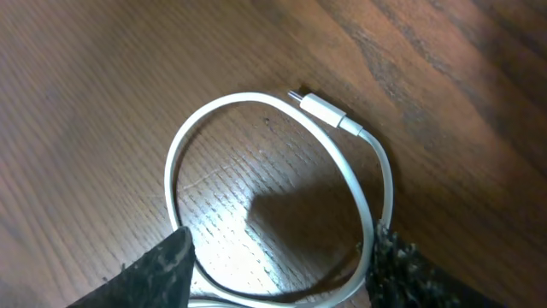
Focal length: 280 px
Which of point [198, 222] and point [486, 58] is at the front, depth-wise?
Answer:
point [486, 58]
How far back from the lens is the small white plug at [323, 109]? Answer in centimetres. A rough figure will do.
Answer:
11 cm
Is point [356, 72] more distant from the camera than 5 cm?
Answer:
yes
What's the straight distance from point [486, 58] over to the small white plug at [323, 109]? Answer in centimetres. A rough figure will do.
Answer:
6 cm
